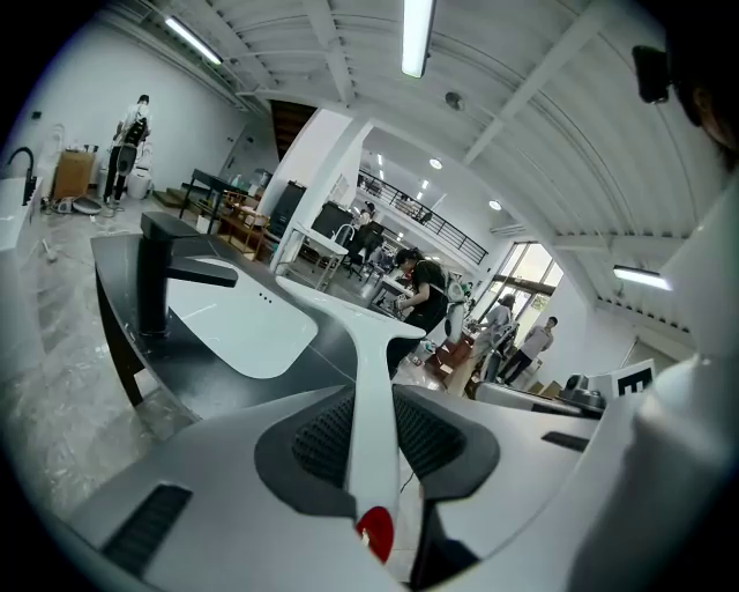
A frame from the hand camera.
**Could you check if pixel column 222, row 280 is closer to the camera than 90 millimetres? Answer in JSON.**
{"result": false}

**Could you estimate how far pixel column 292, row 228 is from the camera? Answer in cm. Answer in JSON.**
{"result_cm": 196}

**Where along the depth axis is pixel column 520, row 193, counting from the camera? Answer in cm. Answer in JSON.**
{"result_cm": 176}

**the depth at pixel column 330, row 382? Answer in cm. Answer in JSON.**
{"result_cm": 32}

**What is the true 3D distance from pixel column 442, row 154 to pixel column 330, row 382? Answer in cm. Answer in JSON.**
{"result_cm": 273}

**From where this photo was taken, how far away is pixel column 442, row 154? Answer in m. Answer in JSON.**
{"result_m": 1.81}

